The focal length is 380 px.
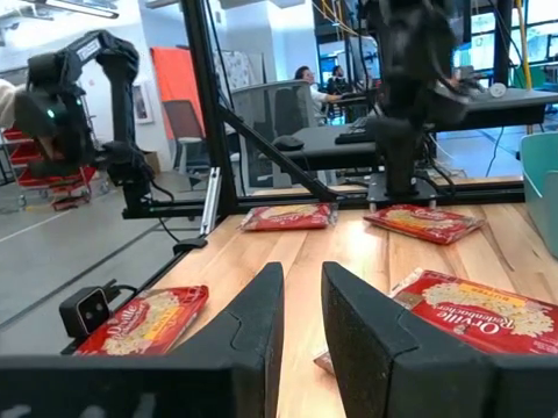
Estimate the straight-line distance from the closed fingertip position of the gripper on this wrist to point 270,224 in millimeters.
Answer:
601

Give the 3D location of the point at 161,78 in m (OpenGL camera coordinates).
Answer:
(-1.371, 1.518, -4.357)

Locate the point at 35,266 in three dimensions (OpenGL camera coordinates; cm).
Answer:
(-196.5, -46.3, -298.1)

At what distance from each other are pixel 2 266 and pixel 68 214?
1.421m

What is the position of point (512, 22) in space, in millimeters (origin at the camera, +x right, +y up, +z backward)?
(769, 617, -1256)

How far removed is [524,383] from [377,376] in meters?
0.033

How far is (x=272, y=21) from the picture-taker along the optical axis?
4719 mm

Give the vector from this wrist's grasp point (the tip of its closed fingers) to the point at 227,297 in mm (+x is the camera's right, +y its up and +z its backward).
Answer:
(-77, -98, -388)

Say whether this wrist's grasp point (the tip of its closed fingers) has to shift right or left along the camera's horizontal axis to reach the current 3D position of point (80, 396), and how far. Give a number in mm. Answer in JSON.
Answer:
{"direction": "left", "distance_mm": 27}

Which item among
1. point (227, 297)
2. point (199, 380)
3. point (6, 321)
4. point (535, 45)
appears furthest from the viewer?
point (535, 45)

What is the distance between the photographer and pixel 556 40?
445.4 centimetres

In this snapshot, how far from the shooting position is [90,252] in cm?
310.7

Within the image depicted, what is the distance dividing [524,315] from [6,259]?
12.774ft

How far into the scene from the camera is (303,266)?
1.807 ft

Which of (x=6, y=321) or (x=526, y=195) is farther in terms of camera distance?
(x=6, y=321)

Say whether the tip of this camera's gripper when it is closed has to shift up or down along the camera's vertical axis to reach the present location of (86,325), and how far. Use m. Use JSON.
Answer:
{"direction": "down", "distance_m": 0.115}

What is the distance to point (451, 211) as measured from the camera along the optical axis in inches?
26.86

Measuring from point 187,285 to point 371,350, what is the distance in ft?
1.664

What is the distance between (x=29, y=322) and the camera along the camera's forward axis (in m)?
2.185

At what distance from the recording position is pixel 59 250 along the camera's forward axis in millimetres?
3269

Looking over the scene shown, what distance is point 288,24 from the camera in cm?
473.2

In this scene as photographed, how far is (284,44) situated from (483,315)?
4.952 metres

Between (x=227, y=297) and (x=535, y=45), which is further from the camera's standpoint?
(x=535, y=45)

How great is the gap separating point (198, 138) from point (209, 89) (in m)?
2.744

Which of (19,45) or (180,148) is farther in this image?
(19,45)

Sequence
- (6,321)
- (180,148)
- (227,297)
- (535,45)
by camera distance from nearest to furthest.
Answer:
(227,297), (6,321), (180,148), (535,45)

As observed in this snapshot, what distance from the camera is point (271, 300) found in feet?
0.258
